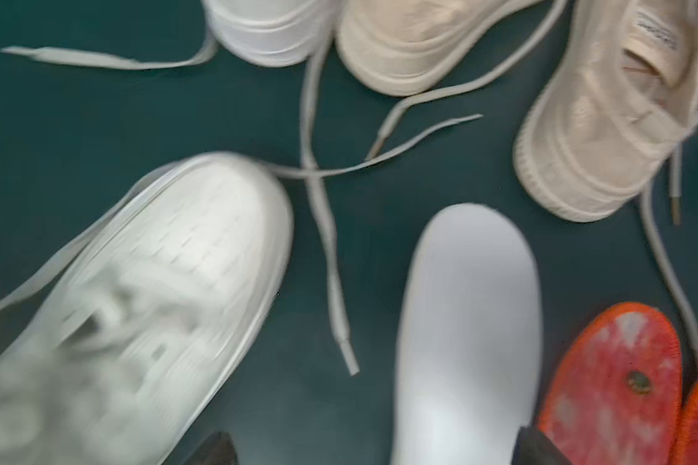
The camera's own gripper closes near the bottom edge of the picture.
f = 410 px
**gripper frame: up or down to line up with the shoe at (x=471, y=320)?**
down

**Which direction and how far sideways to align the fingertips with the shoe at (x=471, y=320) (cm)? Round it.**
right by 6

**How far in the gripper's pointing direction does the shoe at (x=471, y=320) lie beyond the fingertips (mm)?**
128

